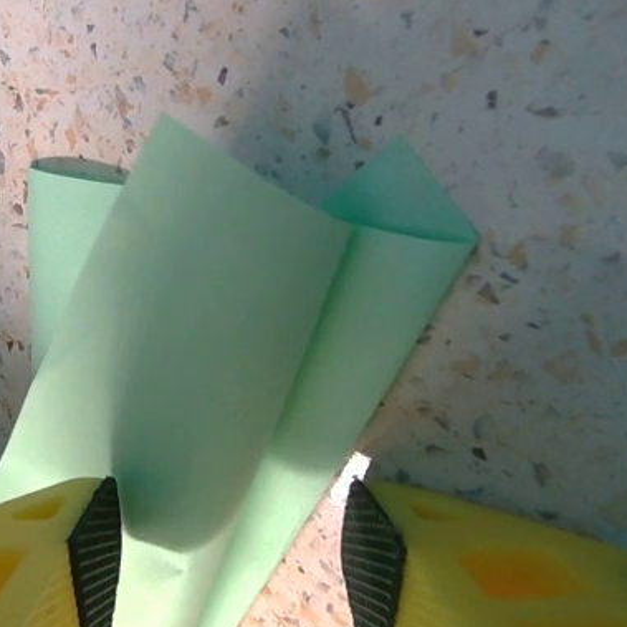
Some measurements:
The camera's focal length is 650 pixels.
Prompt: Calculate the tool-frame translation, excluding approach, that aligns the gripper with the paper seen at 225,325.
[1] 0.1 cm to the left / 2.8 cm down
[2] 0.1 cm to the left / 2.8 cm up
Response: [2] 0.1 cm to the left / 2.8 cm up

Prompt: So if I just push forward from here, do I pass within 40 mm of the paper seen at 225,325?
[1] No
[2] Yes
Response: [2] Yes

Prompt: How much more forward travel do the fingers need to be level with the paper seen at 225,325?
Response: 0.5 cm

